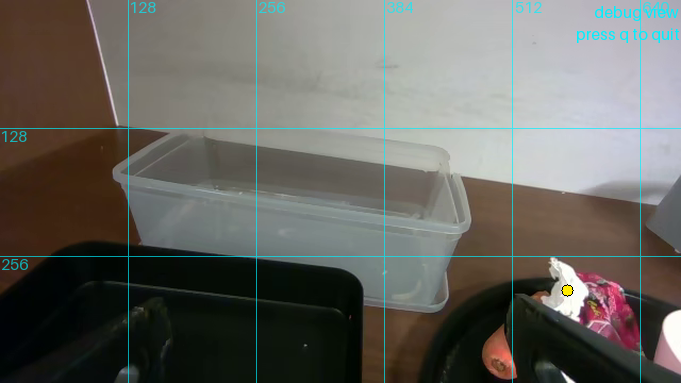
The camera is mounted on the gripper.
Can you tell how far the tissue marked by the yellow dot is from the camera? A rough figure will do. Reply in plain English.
Around 30 cm.
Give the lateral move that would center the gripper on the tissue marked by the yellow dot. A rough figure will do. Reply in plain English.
Just about 20 cm to the right.
